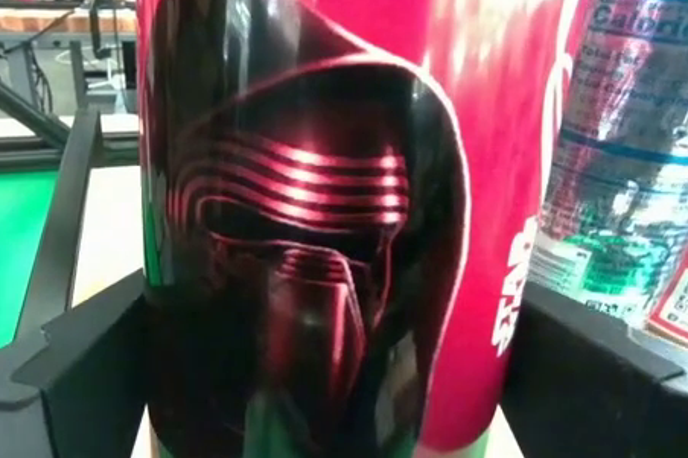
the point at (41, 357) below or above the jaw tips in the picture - below
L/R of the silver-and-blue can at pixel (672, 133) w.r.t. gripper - right
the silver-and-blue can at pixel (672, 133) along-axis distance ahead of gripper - 1.6 cm
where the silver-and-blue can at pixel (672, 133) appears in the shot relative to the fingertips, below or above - above
